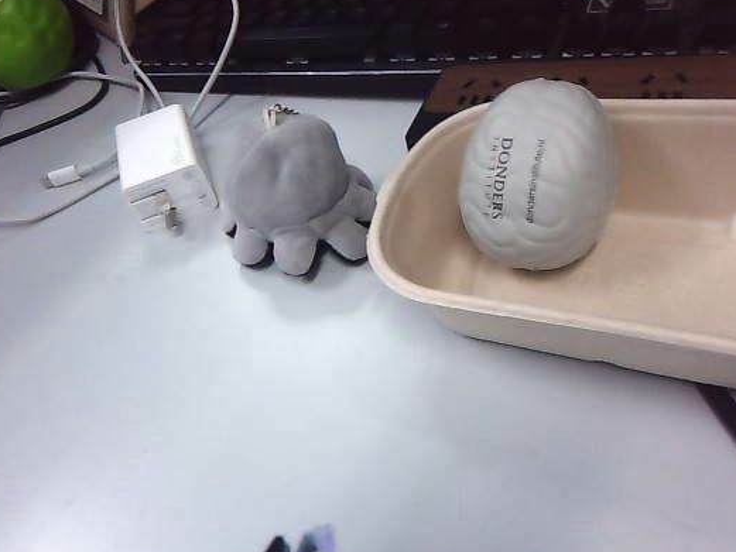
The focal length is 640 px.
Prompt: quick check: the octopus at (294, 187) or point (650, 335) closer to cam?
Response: point (650, 335)

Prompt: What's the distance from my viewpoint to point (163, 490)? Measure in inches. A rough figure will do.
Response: around 10in

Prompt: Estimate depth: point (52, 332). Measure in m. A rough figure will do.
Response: around 0.32m

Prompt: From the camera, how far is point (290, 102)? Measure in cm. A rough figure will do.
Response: around 42cm

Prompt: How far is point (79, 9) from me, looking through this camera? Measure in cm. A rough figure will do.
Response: around 53cm

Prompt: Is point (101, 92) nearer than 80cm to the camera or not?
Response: yes

